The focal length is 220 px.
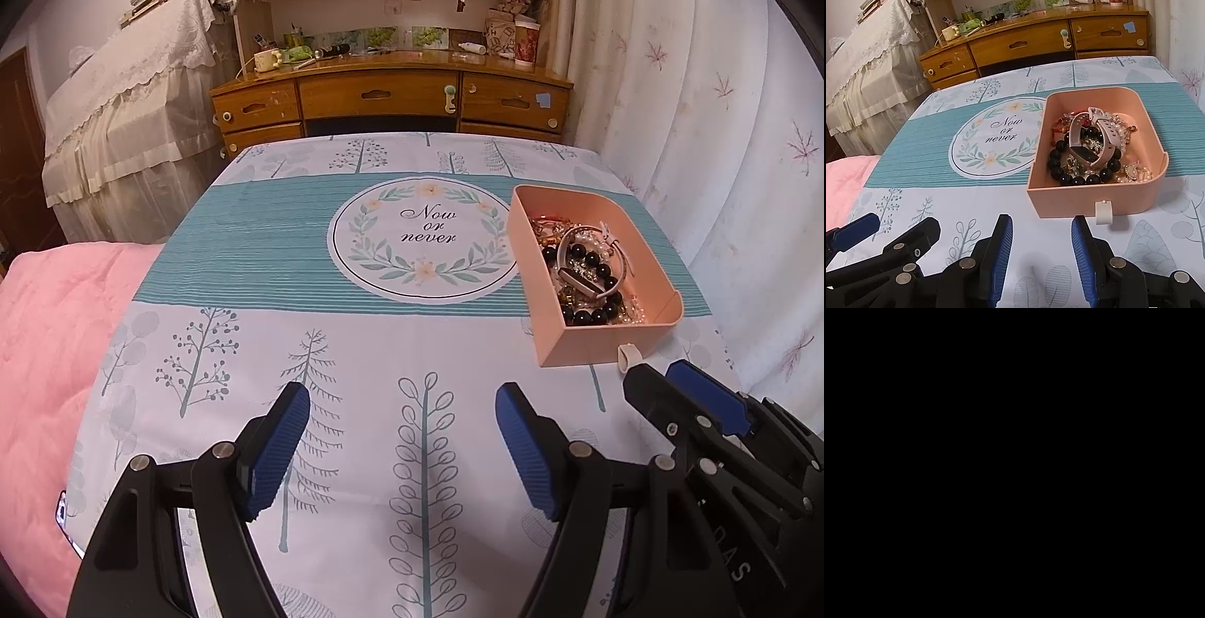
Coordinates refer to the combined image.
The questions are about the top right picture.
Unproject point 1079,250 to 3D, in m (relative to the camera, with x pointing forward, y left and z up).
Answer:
(0.090, -0.029, -0.045)

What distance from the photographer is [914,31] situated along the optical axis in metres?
1.082

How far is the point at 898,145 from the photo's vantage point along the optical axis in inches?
18.30

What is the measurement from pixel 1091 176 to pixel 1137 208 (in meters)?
0.058

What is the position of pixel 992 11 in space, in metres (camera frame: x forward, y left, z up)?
(1.268, 0.188, 0.998)

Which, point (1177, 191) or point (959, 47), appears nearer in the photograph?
point (1177, 191)

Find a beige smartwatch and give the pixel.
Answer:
(1102, 142)

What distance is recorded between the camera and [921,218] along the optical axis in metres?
0.273

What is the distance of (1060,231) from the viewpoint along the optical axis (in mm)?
199

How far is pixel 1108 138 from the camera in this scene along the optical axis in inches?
7.79

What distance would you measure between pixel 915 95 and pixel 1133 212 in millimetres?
1335

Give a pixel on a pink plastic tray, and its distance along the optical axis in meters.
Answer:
(1148,190), 0.158 meters

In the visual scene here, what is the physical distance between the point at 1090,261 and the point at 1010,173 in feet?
0.682

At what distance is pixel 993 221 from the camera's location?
0.233 meters

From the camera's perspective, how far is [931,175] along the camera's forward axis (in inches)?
13.17

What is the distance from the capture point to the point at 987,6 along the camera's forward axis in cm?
125.1

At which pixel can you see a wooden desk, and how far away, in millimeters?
(1031, 41), 885 millimeters

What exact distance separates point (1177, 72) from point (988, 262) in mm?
751

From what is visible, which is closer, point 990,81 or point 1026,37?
point 990,81

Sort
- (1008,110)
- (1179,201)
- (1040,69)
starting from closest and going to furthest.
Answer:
1. (1179,201)
2. (1008,110)
3. (1040,69)
